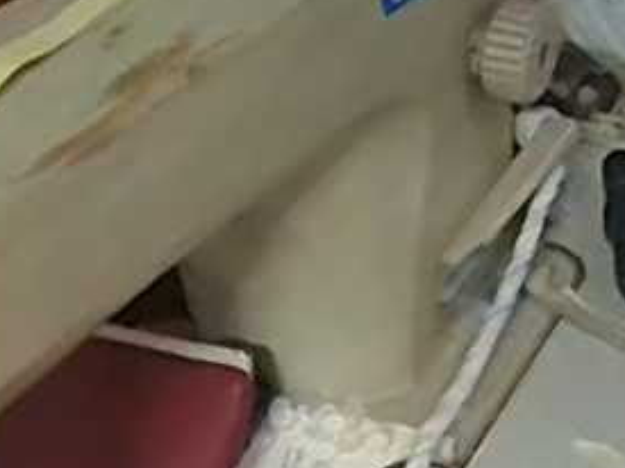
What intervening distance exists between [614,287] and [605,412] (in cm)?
7.0

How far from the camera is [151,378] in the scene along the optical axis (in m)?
0.504

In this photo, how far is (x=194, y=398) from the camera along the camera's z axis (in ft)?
1.638

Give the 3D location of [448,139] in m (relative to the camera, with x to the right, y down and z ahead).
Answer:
(0.057, -0.039, 0.530)

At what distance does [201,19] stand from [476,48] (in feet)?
0.550

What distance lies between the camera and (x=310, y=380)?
541 millimetres

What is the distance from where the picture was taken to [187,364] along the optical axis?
0.505 metres

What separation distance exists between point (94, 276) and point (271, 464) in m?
0.196

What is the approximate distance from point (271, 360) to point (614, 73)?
1.007ft

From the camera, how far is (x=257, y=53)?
0.389 meters

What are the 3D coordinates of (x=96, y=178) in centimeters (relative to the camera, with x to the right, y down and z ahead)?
(-5.7, -1.5, 34.7)

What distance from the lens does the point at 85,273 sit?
1.132 feet

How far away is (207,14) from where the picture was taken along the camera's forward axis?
387 millimetres

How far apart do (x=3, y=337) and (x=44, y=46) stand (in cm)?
8.7

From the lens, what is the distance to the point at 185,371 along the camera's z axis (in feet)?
1.655

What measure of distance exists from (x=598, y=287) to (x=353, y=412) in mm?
133

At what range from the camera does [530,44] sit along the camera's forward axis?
1.653 feet

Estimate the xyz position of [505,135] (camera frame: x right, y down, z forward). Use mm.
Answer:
(88, -45, 572)
